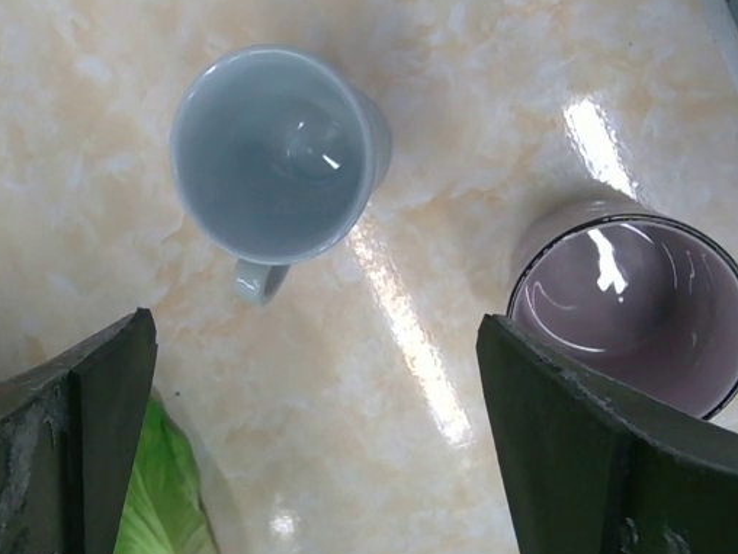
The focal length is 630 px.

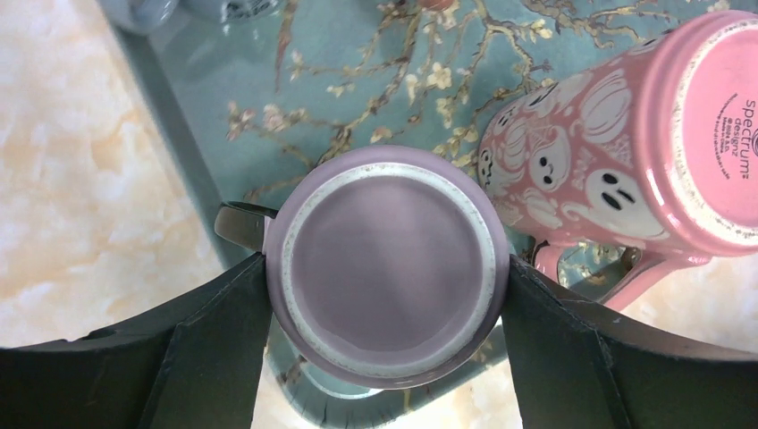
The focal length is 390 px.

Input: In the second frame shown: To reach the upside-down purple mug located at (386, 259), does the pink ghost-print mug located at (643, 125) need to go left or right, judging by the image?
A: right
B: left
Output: B
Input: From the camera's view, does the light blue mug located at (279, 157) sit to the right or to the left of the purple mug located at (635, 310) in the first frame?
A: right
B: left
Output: B
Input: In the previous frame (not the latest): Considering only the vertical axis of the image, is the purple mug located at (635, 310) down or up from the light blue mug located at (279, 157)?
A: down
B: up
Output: A
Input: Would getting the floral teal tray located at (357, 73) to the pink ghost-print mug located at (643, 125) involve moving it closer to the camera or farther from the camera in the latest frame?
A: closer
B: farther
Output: A
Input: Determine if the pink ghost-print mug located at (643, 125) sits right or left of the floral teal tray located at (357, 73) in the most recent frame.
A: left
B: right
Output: B
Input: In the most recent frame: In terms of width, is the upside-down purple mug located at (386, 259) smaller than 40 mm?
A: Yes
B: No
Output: B
